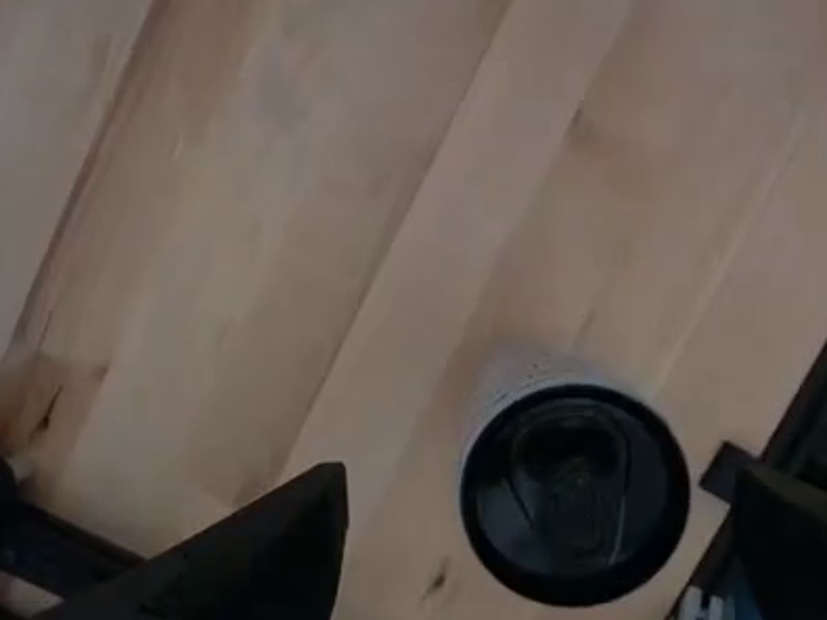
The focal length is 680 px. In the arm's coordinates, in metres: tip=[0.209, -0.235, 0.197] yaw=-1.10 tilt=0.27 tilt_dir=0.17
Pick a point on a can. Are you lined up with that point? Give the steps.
Can: at (572, 493)
Where the gripper would land: (513, 443)
Offset right in the picture ≈ 0.015 m
Offset up in the picture ≈ -0.013 m
Picture right, in the arm's axes = (cos(yaw), sin(yaw)) = (cos(-1.10), sin(-1.10)) = (0.454, -0.891)
Picture up, in the arm's axes = (-sin(yaw), cos(yaw)) = (0.891, 0.454)
Move = offset right × picture right + offset up × picture up = 0.015 × (0.454, -0.891) + (-0.013) × (0.891, 0.454) = (-0.005, -0.019) m
New position = tip + move = (0.209, -0.235) + (-0.005, -0.019) = (0.204, -0.254) m
Length of the move = √((-0.005)² + (-0.019)²) = 0.01965 m
Lined up (within 0.02 m)? 0.01965 < 0.02, so yes
